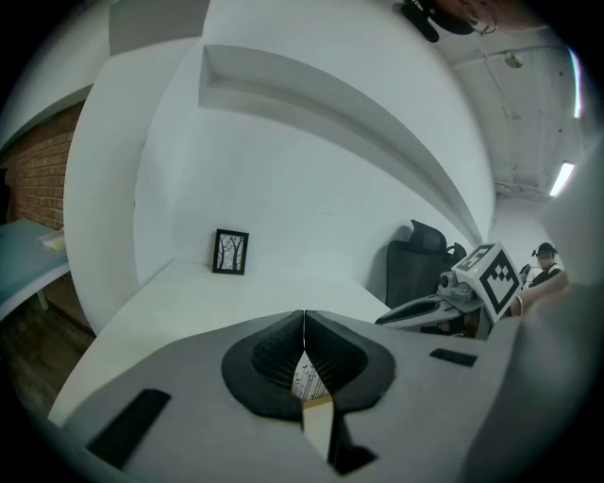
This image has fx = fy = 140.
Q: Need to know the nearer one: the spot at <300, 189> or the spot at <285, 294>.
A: The spot at <285, 294> is nearer.
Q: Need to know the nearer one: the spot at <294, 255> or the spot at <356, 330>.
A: The spot at <356, 330> is nearer.
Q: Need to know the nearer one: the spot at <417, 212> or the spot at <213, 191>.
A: The spot at <213, 191> is nearer.
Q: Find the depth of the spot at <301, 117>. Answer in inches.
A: The spot at <301, 117> sits about 17.3in away.
